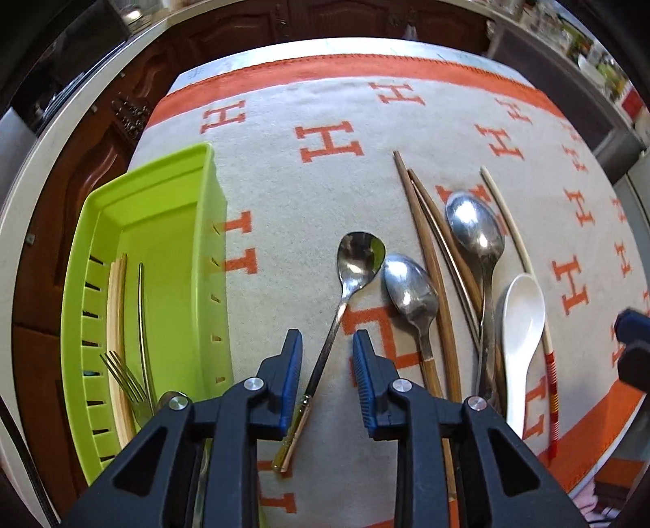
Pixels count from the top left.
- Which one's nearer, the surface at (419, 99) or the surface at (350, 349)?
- the surface at (350, 349)
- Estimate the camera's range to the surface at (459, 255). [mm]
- 136mm
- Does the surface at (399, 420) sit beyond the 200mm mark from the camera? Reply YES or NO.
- NO
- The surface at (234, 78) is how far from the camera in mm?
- 222mm
